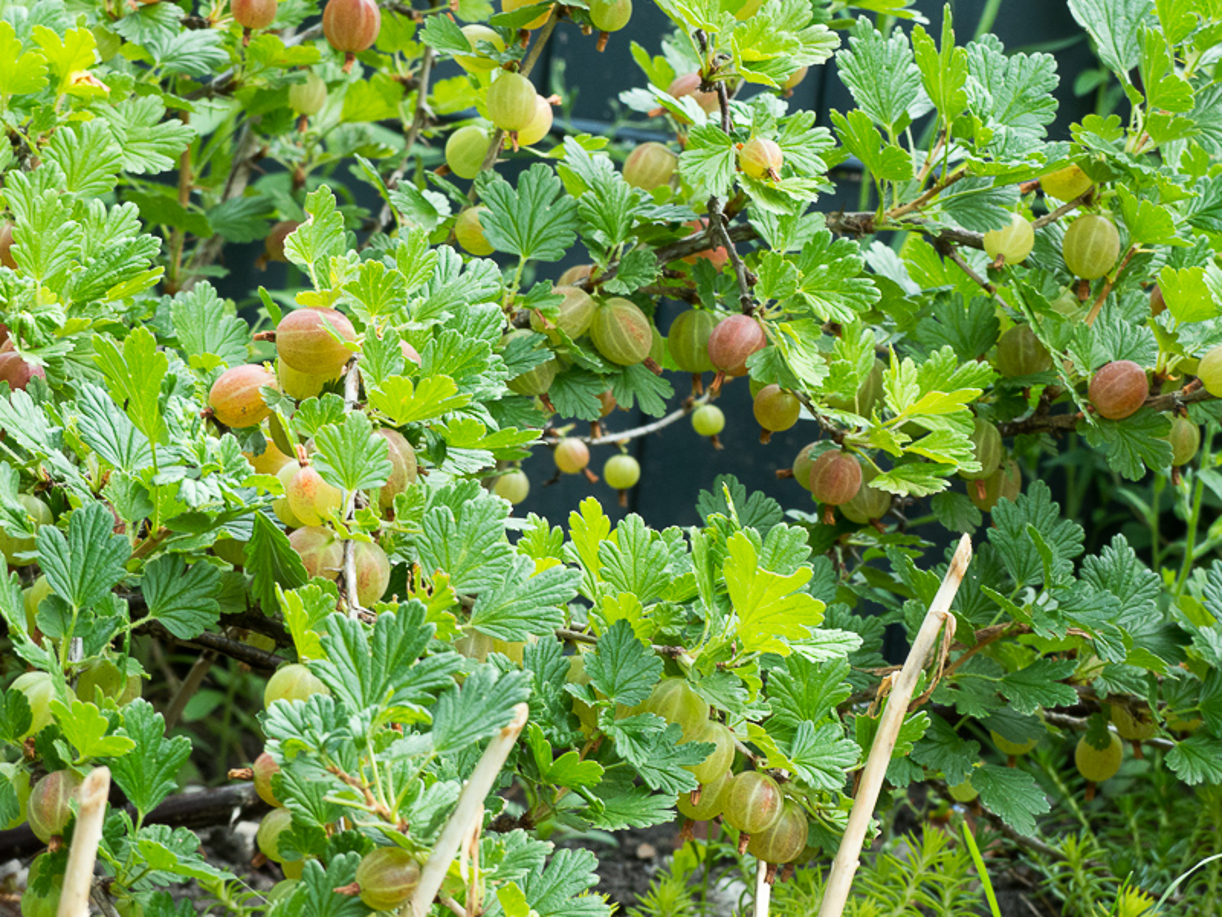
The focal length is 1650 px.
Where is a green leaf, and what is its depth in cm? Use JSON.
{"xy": [135, 376], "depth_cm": 44.8}
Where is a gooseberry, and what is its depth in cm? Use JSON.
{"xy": [315, 340], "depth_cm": 47.1}
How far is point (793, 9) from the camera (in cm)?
56.8
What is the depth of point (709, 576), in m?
0.462
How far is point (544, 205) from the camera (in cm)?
59.8
